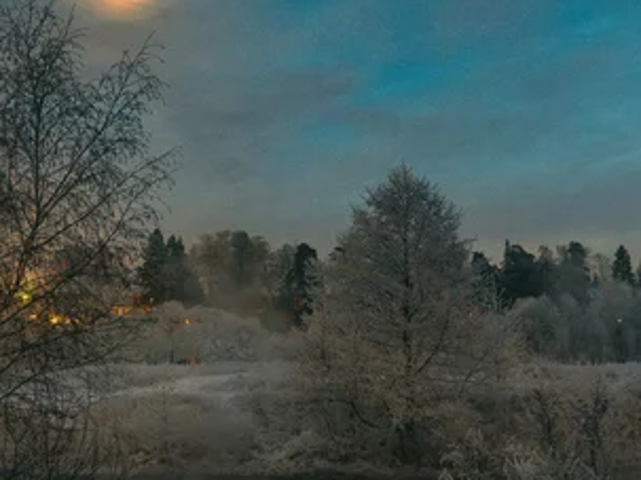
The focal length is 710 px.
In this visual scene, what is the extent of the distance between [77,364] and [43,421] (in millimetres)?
718

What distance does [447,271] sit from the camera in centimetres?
2316

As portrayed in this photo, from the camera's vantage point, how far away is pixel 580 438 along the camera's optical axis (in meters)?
9.98

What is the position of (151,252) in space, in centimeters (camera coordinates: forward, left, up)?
(869, 203, -17)

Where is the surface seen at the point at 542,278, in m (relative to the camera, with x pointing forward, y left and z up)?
(56.10, -17.96, -3.15)

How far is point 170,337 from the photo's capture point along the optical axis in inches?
1568

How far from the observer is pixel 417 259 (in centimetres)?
2323

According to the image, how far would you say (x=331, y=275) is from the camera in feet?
80.6

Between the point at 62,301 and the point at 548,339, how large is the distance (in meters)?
36.3

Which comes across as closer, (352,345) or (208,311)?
(352,345)

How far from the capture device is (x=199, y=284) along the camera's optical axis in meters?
48.5

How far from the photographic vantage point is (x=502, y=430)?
21.0m

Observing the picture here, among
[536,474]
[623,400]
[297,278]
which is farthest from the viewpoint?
[297,278]

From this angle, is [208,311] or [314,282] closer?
[314,282]

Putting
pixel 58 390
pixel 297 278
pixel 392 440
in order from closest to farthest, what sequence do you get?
1. pixel 58 390
2. pixel 392 440
3. pixel 297 278

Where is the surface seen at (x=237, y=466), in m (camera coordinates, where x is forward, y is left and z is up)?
(24.41, 2.82, -7.87)

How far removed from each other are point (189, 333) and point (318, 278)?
2064 centimetres

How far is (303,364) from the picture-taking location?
24.4m

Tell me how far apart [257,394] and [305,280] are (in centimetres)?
460

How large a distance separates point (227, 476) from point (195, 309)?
957 inches

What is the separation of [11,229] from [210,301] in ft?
143

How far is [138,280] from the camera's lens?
27.8 feet

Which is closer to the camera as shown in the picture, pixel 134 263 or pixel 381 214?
pixel 134 263
